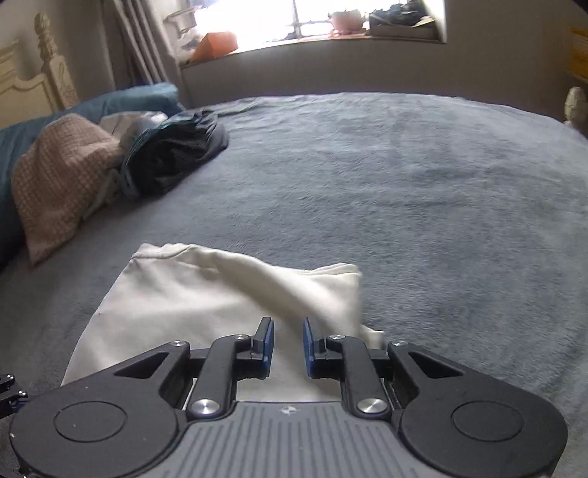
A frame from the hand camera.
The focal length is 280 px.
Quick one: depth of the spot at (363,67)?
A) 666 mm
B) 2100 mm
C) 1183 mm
C)

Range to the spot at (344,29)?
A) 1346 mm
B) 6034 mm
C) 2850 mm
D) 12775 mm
A)

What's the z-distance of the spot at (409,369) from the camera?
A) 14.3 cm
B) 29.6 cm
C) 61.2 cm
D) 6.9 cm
D)

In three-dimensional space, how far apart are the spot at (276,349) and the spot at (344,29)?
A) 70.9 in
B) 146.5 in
A)

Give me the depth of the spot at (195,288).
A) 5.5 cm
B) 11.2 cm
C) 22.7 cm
C)

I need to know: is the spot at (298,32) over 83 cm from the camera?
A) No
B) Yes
B)

